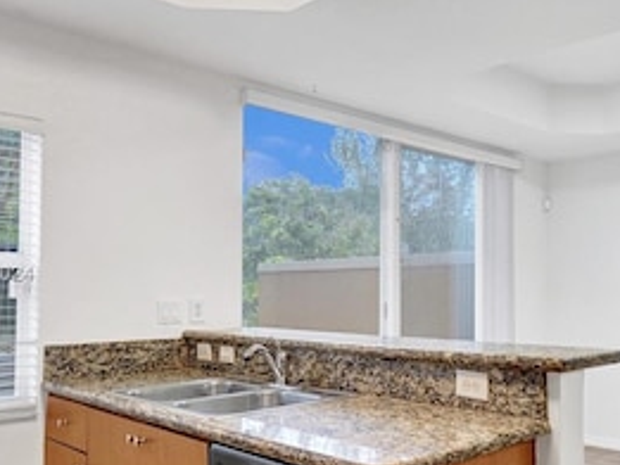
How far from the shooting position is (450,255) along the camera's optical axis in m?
4.82

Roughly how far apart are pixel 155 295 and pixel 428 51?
5.71 ft

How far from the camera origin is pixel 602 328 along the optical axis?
476 cm

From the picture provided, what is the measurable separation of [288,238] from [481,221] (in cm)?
174

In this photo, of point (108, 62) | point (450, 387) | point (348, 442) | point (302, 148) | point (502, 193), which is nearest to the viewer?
point (348, 442)

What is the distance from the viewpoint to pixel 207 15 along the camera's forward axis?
9.45ft

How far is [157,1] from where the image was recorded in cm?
277

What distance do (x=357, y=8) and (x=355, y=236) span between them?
1.92m

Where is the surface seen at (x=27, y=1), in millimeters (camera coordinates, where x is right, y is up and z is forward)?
(-1009, 874, 2915)

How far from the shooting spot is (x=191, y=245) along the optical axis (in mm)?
3473

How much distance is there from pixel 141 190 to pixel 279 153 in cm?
93

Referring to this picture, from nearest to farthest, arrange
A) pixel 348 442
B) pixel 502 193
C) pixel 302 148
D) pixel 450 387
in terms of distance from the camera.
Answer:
pixel 348 442
pixel 450 387
pixel 302 148
pixel 502 193

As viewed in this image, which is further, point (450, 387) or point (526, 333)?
point (526, 333)

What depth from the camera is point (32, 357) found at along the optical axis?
119 inches

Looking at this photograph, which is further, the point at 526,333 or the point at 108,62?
the point at 526,333

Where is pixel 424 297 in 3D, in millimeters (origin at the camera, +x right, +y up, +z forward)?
(854, -482, 4648)

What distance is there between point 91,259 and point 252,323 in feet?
3.12

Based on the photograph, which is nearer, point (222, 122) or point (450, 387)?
point (450, 387)

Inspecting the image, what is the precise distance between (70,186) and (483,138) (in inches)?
109

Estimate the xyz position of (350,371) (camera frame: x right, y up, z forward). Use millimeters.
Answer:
(161, -508, 2349)

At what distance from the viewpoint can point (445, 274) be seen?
478 centimetres

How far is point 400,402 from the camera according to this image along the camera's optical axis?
2.07m

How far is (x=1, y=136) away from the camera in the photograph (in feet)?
10.0
